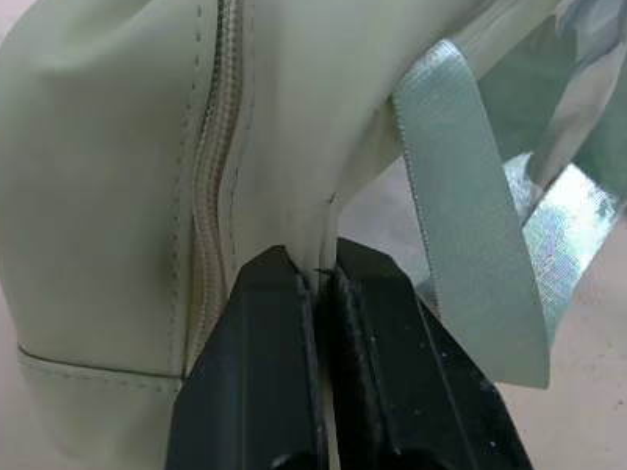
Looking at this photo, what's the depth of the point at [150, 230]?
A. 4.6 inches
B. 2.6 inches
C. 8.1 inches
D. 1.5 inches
A.
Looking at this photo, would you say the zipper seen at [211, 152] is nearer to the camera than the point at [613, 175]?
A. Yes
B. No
A.
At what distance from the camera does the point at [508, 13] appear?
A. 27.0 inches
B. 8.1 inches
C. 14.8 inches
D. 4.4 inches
D.
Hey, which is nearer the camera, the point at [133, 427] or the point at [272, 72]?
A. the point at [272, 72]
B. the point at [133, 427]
A.
